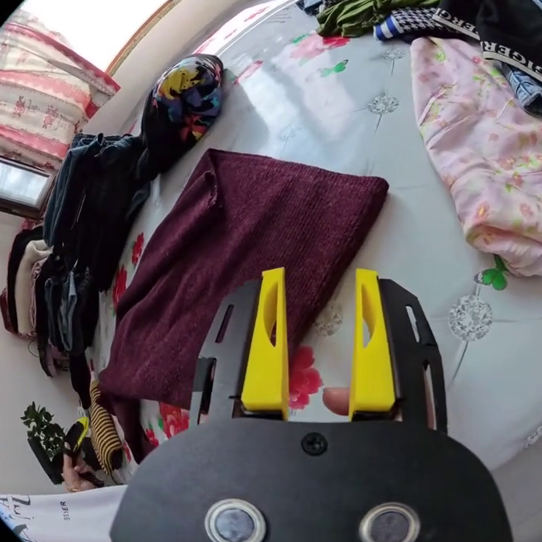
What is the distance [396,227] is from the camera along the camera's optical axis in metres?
0.15

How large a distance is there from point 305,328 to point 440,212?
0.14m

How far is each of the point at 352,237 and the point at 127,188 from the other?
20.19 inches

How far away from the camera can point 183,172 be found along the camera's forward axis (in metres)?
0.38

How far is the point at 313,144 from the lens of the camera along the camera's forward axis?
20.8cm

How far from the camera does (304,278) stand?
0.17m

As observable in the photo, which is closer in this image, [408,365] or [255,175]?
[408,365]

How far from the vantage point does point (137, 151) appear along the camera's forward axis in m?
0.45

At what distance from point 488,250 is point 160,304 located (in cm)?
36.6

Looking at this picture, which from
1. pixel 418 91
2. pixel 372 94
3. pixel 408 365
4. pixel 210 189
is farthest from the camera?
pixel 210 189

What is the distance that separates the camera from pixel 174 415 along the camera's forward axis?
291 millimetres

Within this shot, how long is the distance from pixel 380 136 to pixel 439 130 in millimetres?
56

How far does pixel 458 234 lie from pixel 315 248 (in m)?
0.11

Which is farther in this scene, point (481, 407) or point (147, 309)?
point (147, 309)

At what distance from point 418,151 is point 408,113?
0.05m

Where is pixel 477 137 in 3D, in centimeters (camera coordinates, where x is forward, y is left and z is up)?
(10.3, -15.9, 11.1)

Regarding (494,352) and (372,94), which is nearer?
(494,352)

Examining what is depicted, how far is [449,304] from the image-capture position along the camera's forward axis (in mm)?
115

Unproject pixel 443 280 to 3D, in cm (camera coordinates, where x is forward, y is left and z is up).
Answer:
(12.0, -11.8, -0.6)

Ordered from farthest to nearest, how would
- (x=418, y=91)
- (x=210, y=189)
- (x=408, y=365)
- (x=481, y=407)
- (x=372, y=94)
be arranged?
(x=210, y=189), (x=372, y=94), (x=418, y=91), (x=481, y=407), (x=408, y=365)

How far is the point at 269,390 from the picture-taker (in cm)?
6.3

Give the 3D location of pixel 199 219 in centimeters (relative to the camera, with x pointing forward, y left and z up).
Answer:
(25.9, 8.8, 6.2)

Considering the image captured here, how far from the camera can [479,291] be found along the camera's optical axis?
0.10 m
